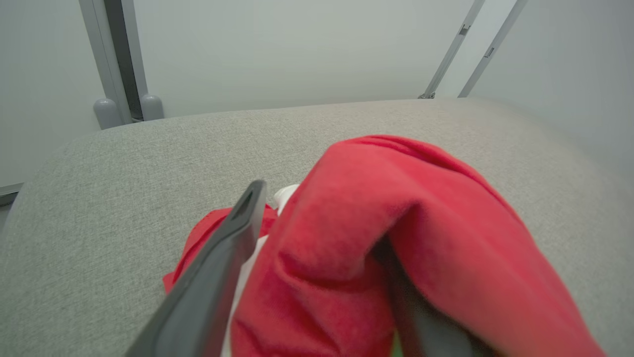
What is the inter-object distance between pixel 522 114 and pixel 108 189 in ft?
3.04

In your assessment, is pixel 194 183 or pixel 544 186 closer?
pixel 194 183

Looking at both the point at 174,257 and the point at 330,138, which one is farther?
the point at 330,138

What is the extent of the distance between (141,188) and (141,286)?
8.5 centimetres

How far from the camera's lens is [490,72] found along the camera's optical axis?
0.88 m

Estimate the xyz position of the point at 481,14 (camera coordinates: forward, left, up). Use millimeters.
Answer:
(866, -621, 608)

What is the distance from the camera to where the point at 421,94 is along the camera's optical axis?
1103mm

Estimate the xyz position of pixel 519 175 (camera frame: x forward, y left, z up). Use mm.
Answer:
(336, -292, 2)

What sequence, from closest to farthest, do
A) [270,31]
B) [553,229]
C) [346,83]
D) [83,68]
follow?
[553,229], [83,68], [270,31], [346,83]

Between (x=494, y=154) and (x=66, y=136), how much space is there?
777mm

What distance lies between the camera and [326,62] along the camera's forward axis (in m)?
0.69

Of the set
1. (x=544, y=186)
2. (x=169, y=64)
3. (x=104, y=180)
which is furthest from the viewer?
(x=169, y=64)

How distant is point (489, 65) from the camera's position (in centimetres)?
88.0

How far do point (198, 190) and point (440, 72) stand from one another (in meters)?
1.15

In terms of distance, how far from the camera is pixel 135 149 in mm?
227

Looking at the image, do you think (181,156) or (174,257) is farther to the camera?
(181,156)

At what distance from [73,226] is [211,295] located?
175mm

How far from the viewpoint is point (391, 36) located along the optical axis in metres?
0.76

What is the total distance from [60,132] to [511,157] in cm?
81.6

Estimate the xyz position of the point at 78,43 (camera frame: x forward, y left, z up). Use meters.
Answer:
(0.381, 0.399, 0.224)

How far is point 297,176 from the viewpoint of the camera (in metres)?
0.23

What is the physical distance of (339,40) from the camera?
66.8 centimetres

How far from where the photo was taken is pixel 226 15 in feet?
1.58
